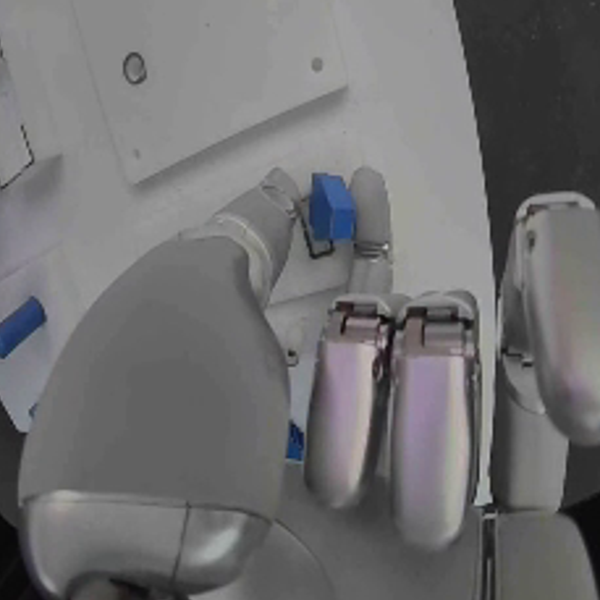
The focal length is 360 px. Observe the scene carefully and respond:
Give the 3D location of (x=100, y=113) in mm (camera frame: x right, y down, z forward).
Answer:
(-100, -73, 152)

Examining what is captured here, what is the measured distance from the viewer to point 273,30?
0.402 ft

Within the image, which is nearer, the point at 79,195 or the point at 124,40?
the point at 124,40

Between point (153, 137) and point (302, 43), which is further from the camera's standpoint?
point (153, 137)

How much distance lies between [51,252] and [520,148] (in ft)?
0.827

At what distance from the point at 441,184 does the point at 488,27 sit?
2.28 inches

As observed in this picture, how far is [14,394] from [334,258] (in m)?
0.276

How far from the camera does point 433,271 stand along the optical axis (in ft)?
0.505

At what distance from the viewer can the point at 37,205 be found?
17.8 centimetres

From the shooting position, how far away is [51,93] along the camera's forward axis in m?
0.151

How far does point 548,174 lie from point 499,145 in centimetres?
2.8

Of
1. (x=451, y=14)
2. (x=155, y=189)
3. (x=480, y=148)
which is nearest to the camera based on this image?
(x=451, y=14)

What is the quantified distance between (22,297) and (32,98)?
10.7 centimetres

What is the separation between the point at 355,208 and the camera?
0.415 feet

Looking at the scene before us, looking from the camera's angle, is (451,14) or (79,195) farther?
(79,195)

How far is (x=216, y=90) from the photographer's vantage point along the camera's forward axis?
134 mm

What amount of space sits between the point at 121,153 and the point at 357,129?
10.9cm

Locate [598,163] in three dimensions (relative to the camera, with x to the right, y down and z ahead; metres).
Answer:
(0.140, -0.047, 0.127)

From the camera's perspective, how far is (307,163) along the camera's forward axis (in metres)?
0.144

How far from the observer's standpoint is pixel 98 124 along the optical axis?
0.505ft

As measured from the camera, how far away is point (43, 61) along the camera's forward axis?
0.145 meters

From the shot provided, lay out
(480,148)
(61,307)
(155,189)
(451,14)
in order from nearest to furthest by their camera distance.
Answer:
(451,14) → (480,148) → (155,189) → (61,307)

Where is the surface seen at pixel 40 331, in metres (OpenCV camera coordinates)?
(-0.171, 0.020, 0.201)
